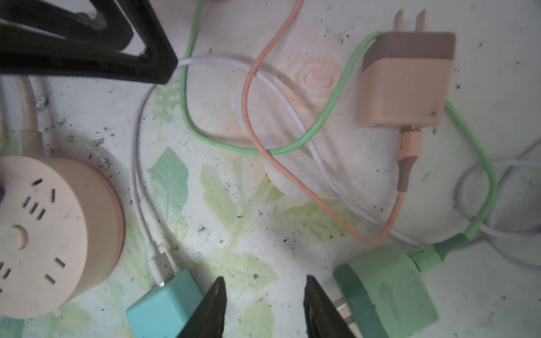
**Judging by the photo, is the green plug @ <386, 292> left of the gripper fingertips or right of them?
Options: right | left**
right

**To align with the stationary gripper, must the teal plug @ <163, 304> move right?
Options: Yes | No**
Yes

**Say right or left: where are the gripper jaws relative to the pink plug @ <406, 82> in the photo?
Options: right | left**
left

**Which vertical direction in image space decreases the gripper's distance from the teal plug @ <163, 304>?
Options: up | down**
down

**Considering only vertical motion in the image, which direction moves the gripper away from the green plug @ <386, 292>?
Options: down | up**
up

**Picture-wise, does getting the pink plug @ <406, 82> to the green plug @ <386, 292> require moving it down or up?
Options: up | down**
down

